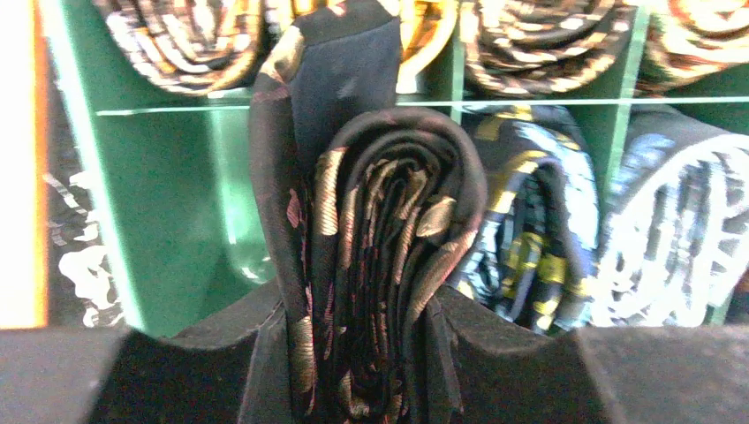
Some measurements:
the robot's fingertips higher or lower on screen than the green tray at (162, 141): Lower.
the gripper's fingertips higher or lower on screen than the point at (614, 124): Lower.
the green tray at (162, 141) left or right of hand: Left.
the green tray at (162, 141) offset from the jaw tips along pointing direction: 5.9 cm.
